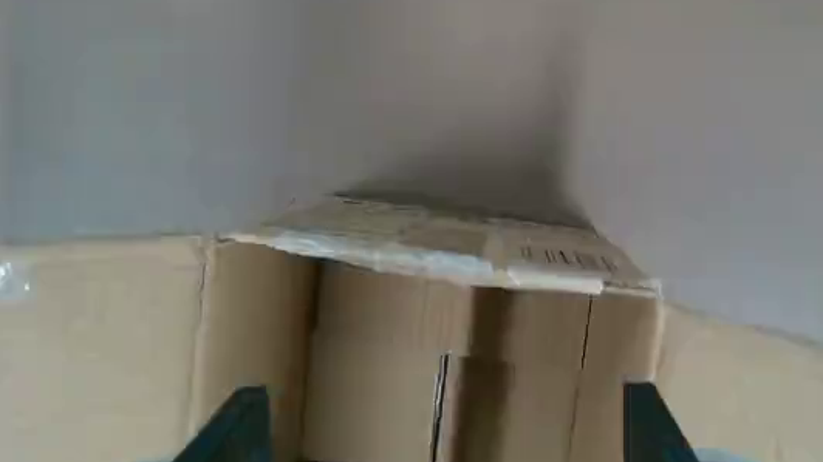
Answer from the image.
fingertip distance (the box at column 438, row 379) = 0.36m
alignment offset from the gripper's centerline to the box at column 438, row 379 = left 0.03m / down 0.15m
